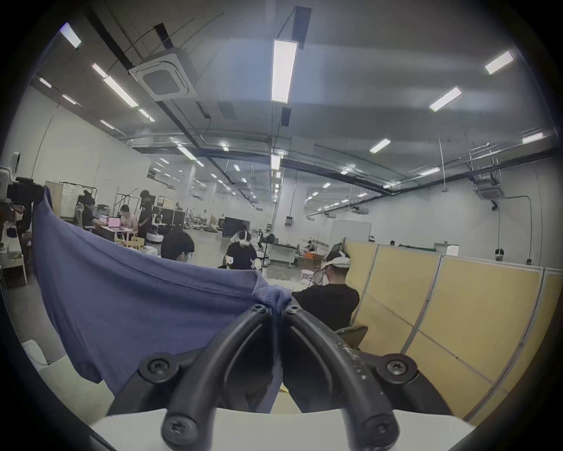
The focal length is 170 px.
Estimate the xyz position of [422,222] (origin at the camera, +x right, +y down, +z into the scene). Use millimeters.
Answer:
(5850, -147, 5275)

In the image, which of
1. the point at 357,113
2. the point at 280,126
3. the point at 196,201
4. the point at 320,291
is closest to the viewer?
the point at 320,291

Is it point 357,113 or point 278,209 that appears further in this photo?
point 278,209

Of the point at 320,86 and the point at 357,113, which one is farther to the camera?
the point at 357,113

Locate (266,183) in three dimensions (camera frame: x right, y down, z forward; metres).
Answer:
(-0.679, -1.853, 7.176)

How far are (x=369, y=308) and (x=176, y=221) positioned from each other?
6.626 metres

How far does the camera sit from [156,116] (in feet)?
15.016

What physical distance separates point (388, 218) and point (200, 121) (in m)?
9.725

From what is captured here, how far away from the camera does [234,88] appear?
378.4 cm

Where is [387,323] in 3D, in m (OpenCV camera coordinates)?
(1.091, 1.008, 1.304)

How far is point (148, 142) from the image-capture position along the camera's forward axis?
17.468 feet

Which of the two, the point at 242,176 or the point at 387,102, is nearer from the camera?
the point at 387,102

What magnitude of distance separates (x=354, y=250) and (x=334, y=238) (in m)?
0.970

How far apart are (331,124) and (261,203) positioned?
14.086 feet

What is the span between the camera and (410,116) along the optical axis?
3.227m

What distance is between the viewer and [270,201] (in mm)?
7122

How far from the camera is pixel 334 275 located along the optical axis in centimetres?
120.7

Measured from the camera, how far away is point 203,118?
5.441 metres

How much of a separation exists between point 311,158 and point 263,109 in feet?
9.052

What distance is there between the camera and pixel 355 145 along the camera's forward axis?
19.268 ft

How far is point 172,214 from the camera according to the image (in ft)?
17.492

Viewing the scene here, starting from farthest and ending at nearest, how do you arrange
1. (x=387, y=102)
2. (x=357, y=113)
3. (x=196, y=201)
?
1. (x=196, y=201)
2. (x=357, y=113)
3. (x=387, y=102)

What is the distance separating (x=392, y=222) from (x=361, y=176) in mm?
2664
